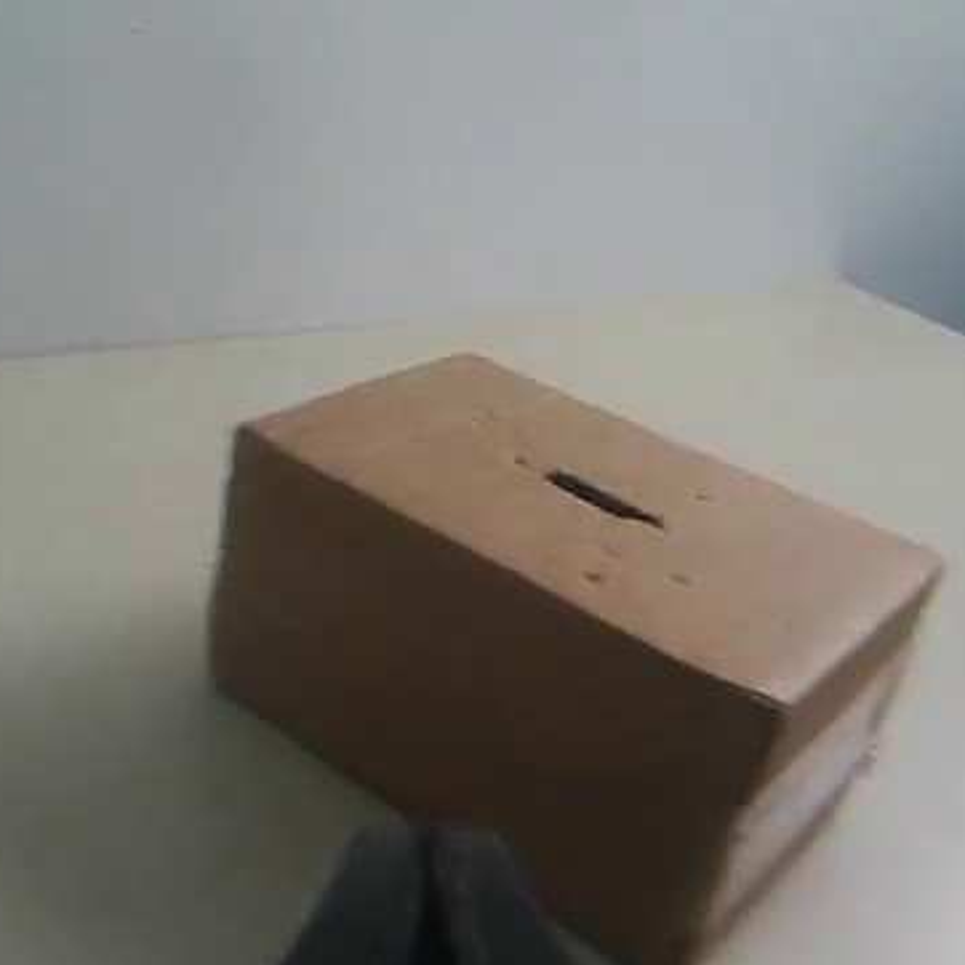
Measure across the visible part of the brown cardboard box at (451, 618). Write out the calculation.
Real span ~ 22.3 cm
Endpoints: (226, 521), (843, 787)
Span in the image = sqrt((843 - 226)**2 + (787 - 521)**2) = 672 px
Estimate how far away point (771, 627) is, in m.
0.366
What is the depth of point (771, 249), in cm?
102.0
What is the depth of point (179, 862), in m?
0.398
